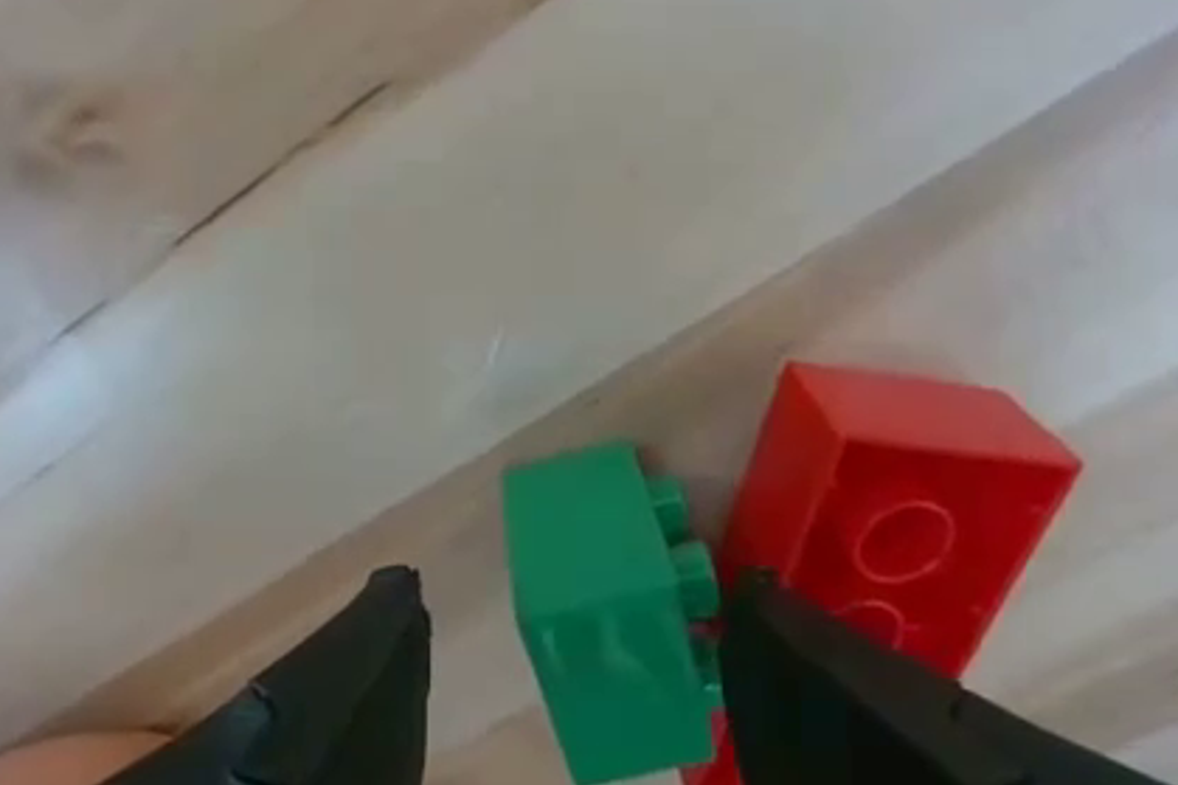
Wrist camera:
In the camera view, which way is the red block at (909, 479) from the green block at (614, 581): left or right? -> right
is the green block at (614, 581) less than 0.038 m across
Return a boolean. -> true
